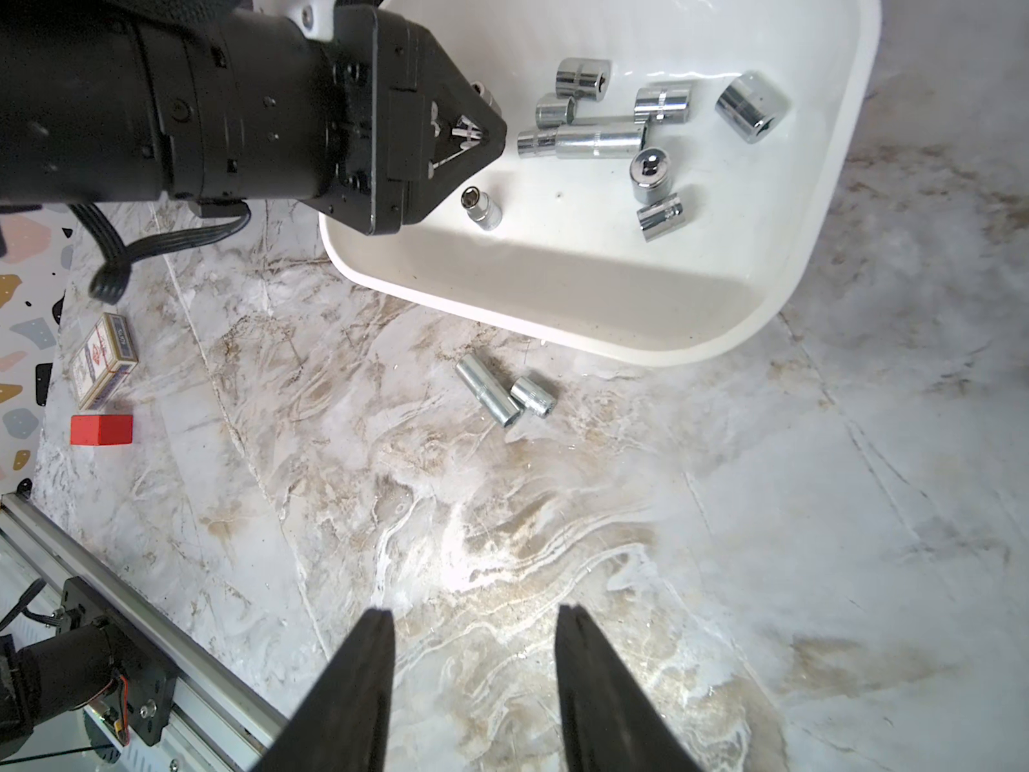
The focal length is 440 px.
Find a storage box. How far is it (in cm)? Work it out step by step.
Location: (104, 361)
Edge pixels: (78, 402), (127, 326)
Apparent size = sqrt((127 - 78)**2 + (402 - 326)**2) = 90 px
True size ~ 9.5 cm
Distance from the camera = focal length * true size / apparent size = 440 * 9.5 / 90 = 46.4 cm
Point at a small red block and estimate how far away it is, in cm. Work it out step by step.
Location: (95, 428)
Edge pixels: (71, 430), (132, 430)
Apparent size = 132 - 71 = 61 px
True size ~ 6.0 cm
Distance from the camera = focal length * true size / apparent size = 440 * 6.0 / 61 = 43.3 cm
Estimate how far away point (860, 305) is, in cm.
19.7
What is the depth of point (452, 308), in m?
0.21
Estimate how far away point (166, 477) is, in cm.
42.2
